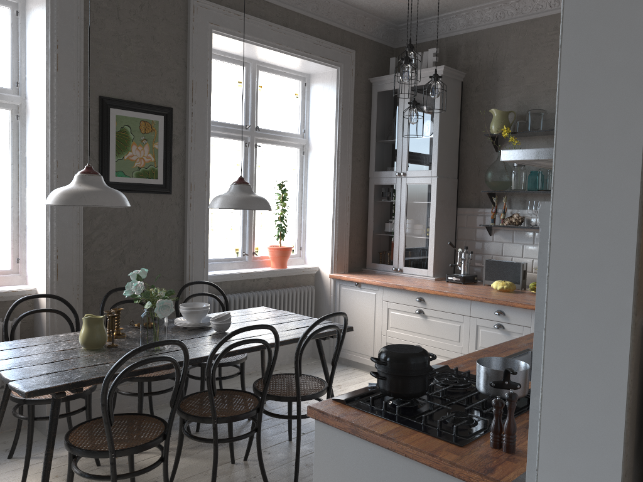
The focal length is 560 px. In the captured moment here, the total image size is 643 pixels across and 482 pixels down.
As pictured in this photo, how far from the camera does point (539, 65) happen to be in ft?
15.5

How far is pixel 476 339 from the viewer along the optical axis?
13.9 ft

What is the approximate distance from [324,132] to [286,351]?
2102 millimetres

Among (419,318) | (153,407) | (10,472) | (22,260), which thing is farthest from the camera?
(419,318)

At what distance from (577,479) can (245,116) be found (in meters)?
4.33

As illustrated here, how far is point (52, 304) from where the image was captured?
3.46 m

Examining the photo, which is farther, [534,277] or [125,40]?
[534,277]

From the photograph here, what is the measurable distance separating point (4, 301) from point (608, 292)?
3.58 meters

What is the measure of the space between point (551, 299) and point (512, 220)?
3.70 metres

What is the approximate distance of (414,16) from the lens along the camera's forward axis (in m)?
5.23

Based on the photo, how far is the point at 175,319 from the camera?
339 centimetres

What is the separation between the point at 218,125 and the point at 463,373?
11.1 ft

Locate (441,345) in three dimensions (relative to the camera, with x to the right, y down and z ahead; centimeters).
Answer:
(77, 83, 443)

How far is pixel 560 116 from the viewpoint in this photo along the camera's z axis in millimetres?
1154

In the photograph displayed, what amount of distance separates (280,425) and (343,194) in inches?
91.2

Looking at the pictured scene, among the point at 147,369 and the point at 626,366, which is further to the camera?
the point at 147,369

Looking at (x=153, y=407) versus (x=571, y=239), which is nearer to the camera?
(x=571, y=239)

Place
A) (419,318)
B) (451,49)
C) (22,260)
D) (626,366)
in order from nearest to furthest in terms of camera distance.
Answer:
1. (626,366)
2. (22,260)
3. (419,318)
4. (451,49)

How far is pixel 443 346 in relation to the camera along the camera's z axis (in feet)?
14.5

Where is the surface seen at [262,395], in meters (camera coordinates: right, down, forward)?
(-0.43, 0.79, 2.86)

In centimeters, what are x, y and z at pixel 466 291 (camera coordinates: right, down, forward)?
(95, 40, 438)

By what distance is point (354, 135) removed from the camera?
17.7 ft

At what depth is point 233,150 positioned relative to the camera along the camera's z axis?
9106 mm
